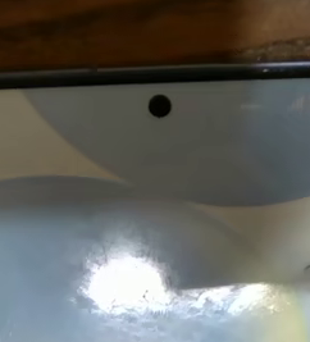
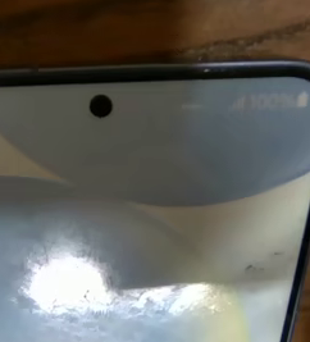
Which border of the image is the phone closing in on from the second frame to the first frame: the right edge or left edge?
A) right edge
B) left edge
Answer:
A
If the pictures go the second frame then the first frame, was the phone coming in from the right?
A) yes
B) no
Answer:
B
